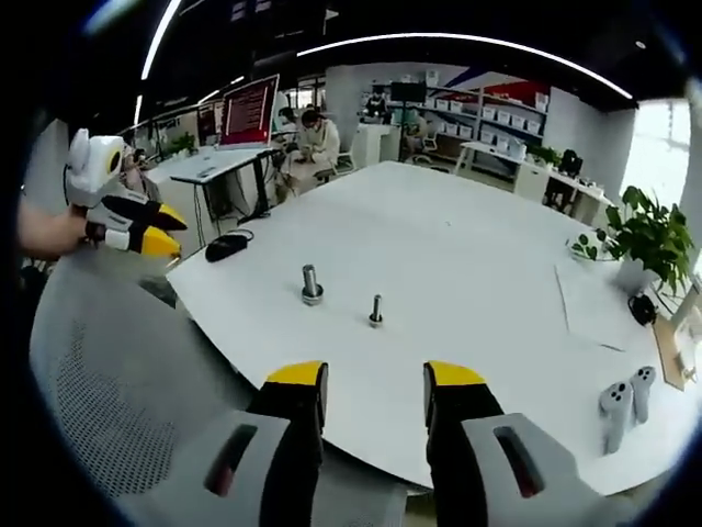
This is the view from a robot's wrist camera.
**How far is the surface at (180, 237) to the surface at (468, 225)? Answer in metres.**
2.289 m

**How far is the surface at (318, 148) to the surface at (479, 363)? Answer in metres.**
2.375 m

**How far is the surface at (378, 336) to the surface at (281, 250)? Answer in metres.**
0.298 m

**which is nearer, the surface at (281, 250) or the surface at (453, 176)**
The surface at (281, 250)

**Along the viewing direction, how far away is the surface at (318, 148)? Answer in metres.**
2.154 m

**So how far away from us is the surface at (180, 237) in this picture? Answer in metres.**
1.647 m

**Tell me if the surface at (378, 336) is farther away than the surface at (468, 225). Write 1 for yes and 0 for no.**
0

**What's the depth to the surface at (479, 363)? Answer in metres.**
0.285 m

